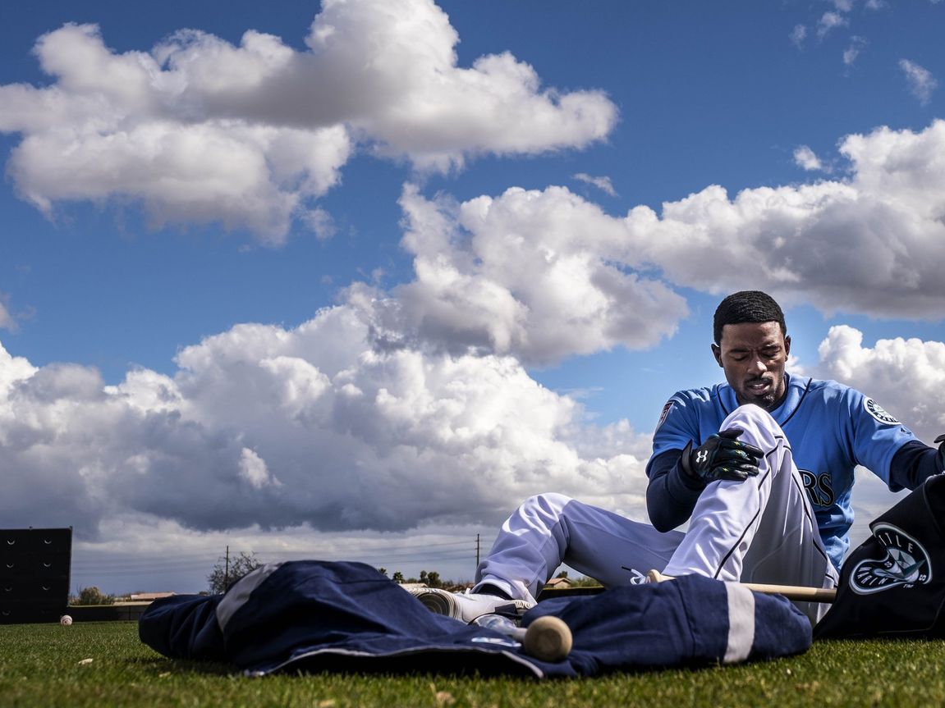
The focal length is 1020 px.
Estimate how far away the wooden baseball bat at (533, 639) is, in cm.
240.4
